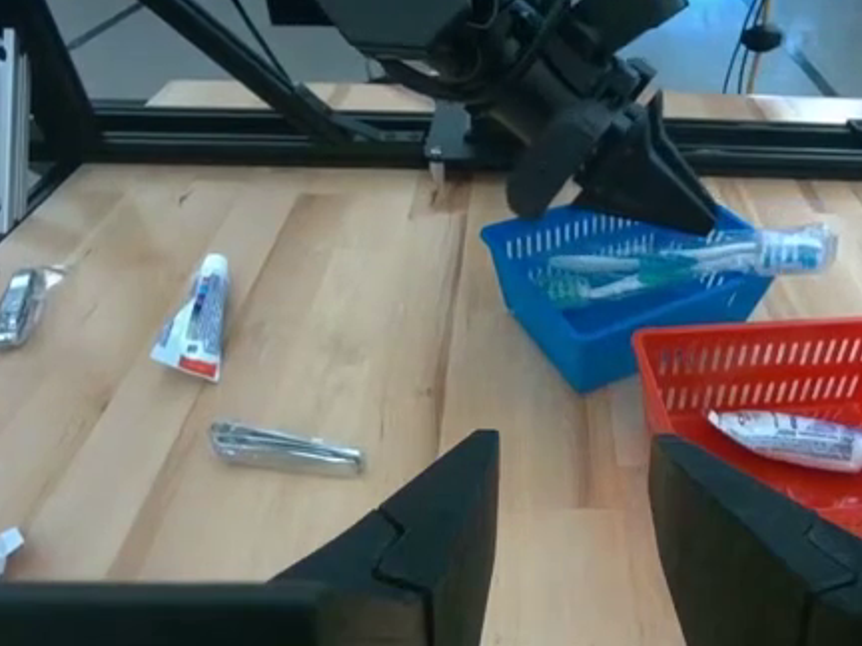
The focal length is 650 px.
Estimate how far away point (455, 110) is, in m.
0.583
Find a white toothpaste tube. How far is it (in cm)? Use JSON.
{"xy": [801, 441], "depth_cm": 32.0}
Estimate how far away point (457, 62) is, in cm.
30.1
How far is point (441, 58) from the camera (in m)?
0.287
